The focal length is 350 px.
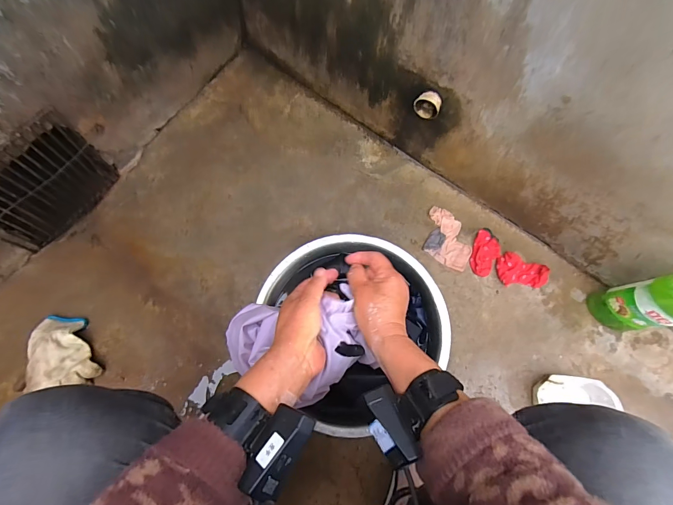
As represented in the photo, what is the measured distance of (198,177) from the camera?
0.780 m

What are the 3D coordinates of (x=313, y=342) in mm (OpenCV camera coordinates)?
(-24, 94, 365)

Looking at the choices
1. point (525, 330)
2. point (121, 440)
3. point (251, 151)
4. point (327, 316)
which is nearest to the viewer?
point (121, 440)

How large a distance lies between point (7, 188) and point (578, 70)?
2.949 ft

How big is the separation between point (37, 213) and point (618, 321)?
1.155 metres

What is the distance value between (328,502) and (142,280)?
556mm

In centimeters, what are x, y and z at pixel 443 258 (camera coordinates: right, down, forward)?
(23.0, 1.3, 75.1)

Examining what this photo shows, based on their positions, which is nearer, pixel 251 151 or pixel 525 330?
pixel 525 330

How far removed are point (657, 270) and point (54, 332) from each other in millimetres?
1098

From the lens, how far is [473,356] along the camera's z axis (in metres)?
0.694

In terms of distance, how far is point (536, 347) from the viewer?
2.311ft

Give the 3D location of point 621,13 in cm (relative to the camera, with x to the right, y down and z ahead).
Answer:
(32.8, -27.5, 40.3)

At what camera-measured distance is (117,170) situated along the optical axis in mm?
764

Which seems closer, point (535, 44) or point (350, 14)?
point (535, 44)

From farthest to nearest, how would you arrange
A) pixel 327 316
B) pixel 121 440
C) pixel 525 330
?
pixel 525 330
pixel 327 316
pixel 121 440

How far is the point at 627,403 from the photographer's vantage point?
2.224 ft

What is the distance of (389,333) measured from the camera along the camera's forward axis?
1.263 ft

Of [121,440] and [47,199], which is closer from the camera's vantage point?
[121,440]

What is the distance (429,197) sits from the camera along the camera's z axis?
789 millimetres

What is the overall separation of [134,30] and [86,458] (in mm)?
668

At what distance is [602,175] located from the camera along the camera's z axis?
0.566 metres

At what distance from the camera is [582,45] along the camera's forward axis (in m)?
0.450

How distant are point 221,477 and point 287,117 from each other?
75.0 centimetres
